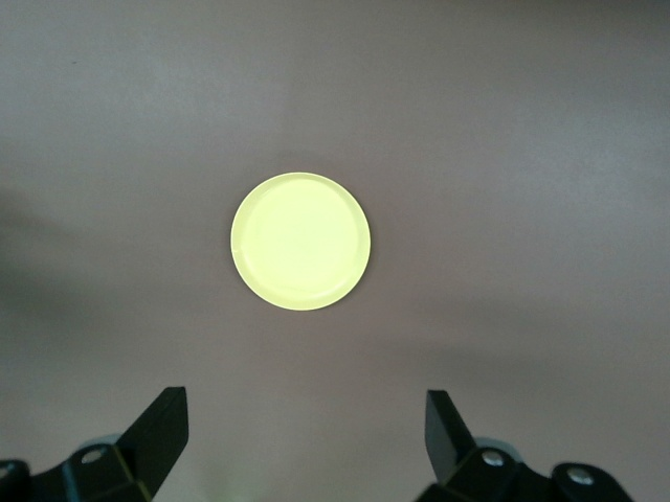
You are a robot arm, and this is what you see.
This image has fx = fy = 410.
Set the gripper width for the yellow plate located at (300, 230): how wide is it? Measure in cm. 18.6 centimeters
